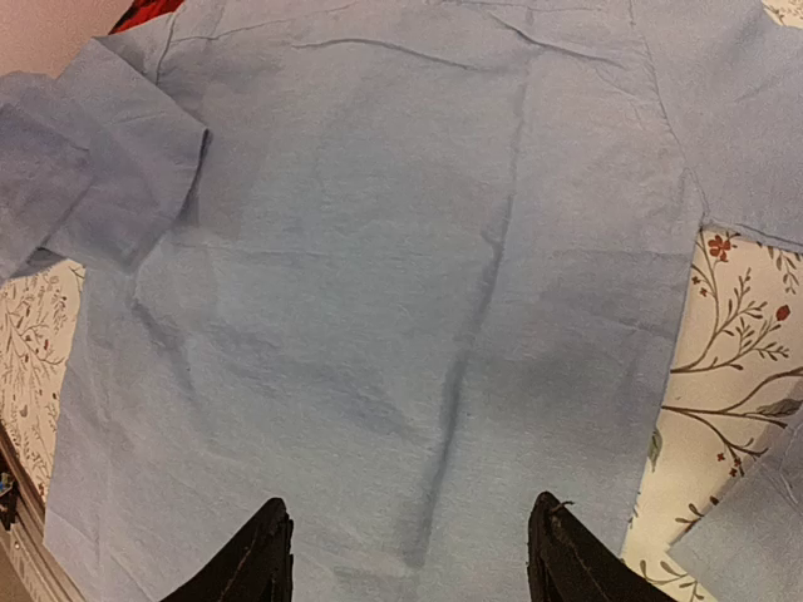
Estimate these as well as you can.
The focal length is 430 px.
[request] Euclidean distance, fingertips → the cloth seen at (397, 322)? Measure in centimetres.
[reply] 12.7 centimetres
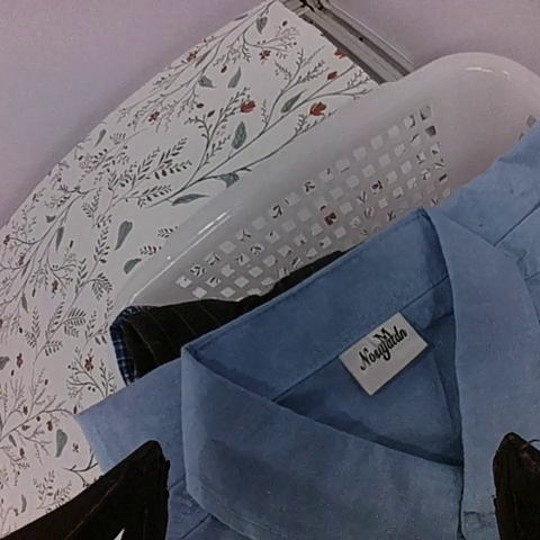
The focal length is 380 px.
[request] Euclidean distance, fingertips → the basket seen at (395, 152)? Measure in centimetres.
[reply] 15.4 centimetres
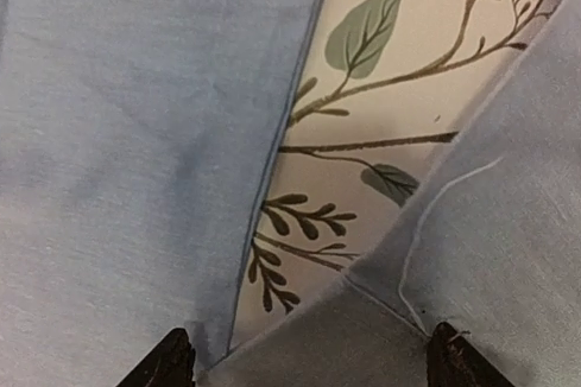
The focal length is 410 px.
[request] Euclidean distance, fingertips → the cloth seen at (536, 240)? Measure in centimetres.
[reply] 6.9 centimetres
